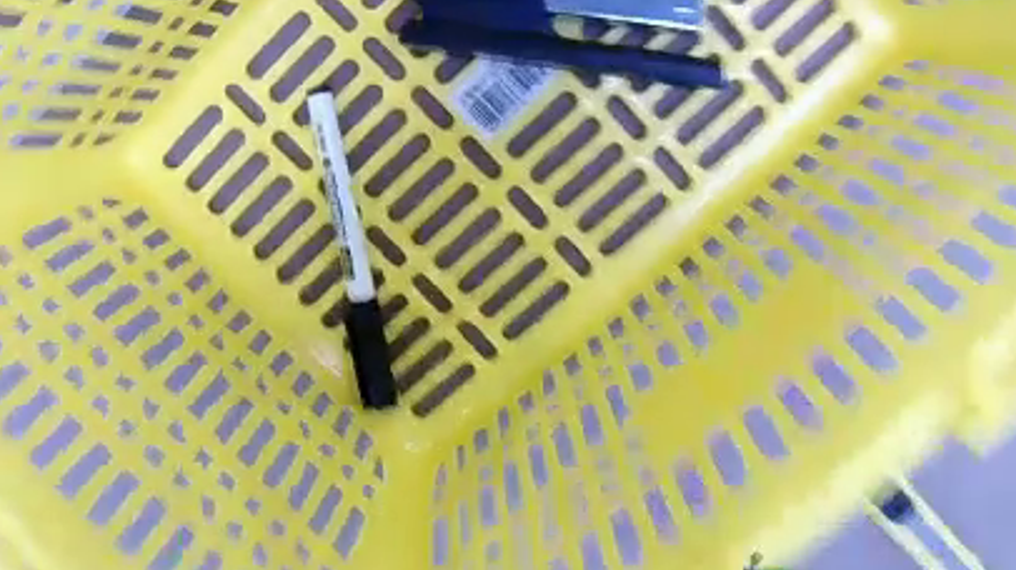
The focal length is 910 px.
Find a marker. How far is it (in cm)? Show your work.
Location: (364, 318)
Edge pixels: (317, 91), (380, 407)
Apparent span = √((380 − 317)² + (407 − 91)²) = 322 px
Actual span ≈ 13.3 cm
Depth = focal length × actual span ÷ apparent span = 910 × 13.3 ÷ 322 = 37.6 cm
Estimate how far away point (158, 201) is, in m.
0.37
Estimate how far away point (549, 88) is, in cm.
34.4
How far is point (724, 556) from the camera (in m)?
0.21
